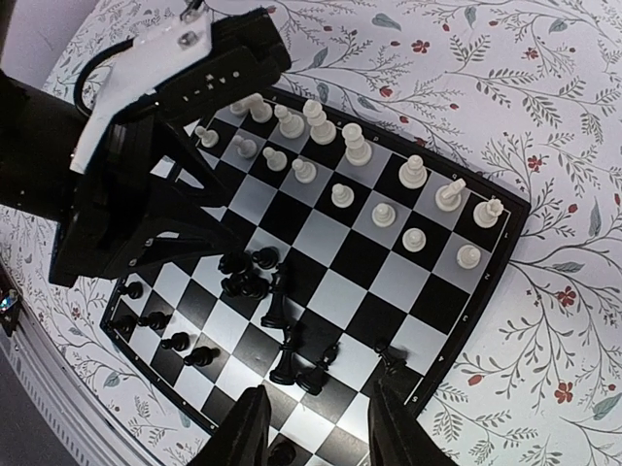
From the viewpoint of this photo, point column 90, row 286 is 310 mm away.
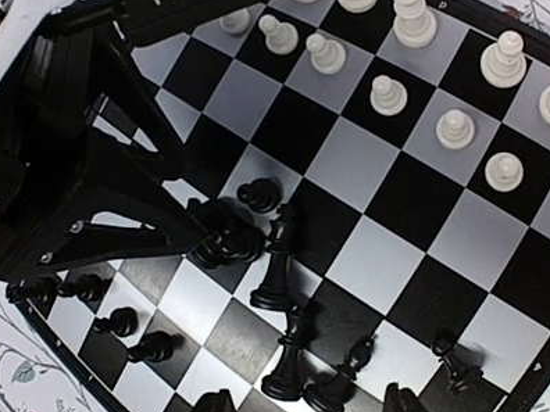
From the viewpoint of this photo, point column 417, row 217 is 190 mm away.
